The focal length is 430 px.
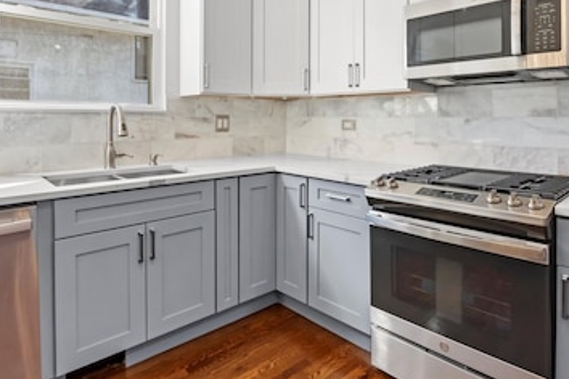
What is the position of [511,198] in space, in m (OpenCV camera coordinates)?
(0.85, 0.03, 1.55)

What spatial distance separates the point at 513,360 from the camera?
1632mm

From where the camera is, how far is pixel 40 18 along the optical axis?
239 centimetres

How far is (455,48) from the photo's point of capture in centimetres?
198

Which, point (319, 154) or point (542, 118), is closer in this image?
point (542, 118)

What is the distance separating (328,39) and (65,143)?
1.73 meters

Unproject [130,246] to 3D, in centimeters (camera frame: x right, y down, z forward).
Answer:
(-73, 26, 217)

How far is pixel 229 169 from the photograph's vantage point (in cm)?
249

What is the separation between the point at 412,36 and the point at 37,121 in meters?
2.10

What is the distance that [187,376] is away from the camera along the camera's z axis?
2.22m

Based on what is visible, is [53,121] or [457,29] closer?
[457,29]

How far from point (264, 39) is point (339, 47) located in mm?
566

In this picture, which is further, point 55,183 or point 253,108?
point 253,108

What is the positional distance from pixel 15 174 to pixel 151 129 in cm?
79

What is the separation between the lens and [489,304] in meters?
1.69

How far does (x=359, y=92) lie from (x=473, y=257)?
4.25ft

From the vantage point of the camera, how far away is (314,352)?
7.78 feet

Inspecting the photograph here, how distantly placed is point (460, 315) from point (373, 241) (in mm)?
502

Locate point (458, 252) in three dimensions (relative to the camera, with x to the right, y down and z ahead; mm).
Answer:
(716, 250, 1748)

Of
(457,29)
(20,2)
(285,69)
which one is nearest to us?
(457,29)

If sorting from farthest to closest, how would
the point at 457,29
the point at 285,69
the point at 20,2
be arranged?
1. the point at 285,69
2. the point at 20,2
3. the point at 457,29

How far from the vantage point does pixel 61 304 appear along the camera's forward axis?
2011mm

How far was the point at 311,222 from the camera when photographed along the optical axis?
98.9 inches
